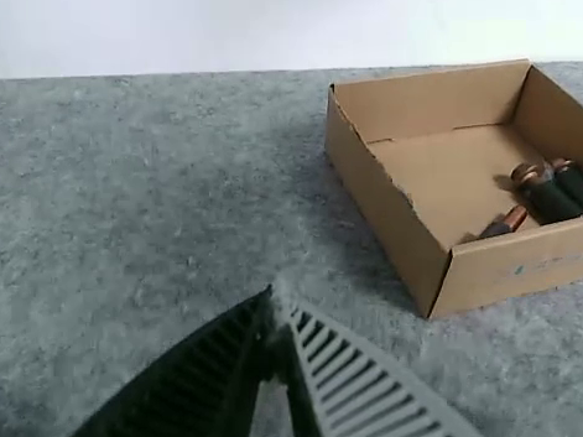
Where along the depth axis is point [102, 30], counting from the camera?
(1) 73 centimeters
(2) 41 centimeters
Answer:
(2) 41 centimeters
between point [92, 29] and point [220, 435] which is further from camera
(1) point [92, 29]
(2) point [220, 435]
Answer:
(1) point [92, 29]
Straight-line distance, point [92, 29] to point [220, 435]?
(1) 39 centimeters
(2) 124 centimeters
(3) 69 centimeters
Answer:
(1) 39 centimeters
Say which is more distant from the camera: point [483, 9] or point [123, 173].
(1) point [483, 9]
(2) point [123, 173]
Answer:
(1) point [483, 9]
